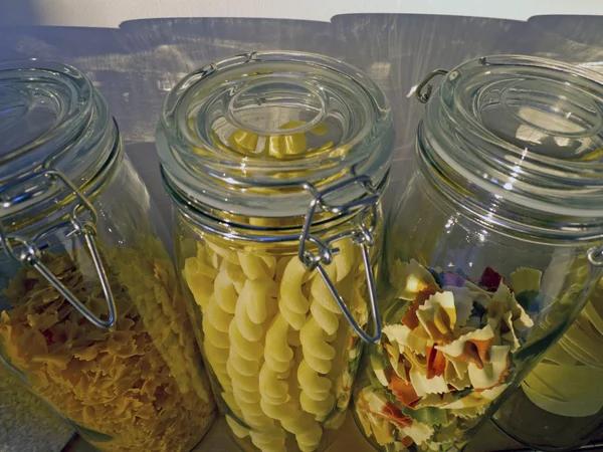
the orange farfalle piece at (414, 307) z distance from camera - 0.403 m
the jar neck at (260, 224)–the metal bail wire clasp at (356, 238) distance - 0.044 m
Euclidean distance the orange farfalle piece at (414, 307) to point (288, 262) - 0.072 m
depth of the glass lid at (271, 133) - 0.369 m
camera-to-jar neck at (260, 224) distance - 0.360 m
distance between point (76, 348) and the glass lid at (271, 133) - 0.145 m
